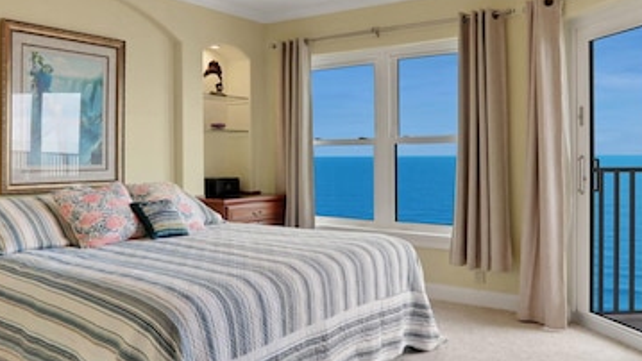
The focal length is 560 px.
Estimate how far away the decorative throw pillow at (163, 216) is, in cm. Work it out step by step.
Opposite edges: (131, 203), (188, 233)
True size ~ 41.8 cm
Apparent size = sqrt((188 - 131)**2 + (233 - 203)**2) = 64 px
Distance = focal length * true size / apparent size = 560 * 41.8 / 64 = 365.8 cm
